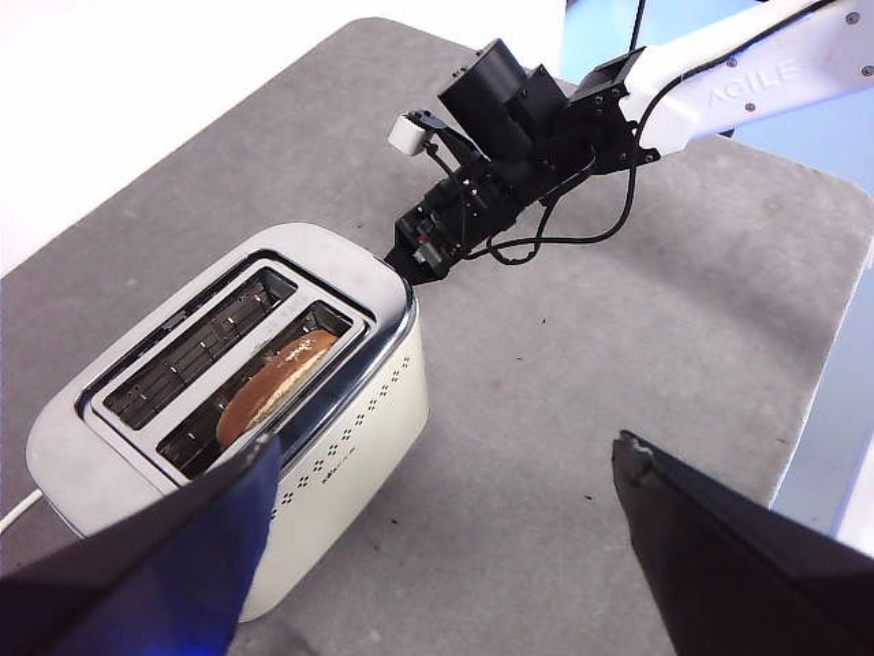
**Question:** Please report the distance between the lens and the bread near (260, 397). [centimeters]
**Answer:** ~39.1cm

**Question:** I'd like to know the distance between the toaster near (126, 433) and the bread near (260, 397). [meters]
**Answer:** ~0.081m

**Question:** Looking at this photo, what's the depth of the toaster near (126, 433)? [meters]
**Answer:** ~0.379m

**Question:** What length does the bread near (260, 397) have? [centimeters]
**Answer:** ~9.9cm

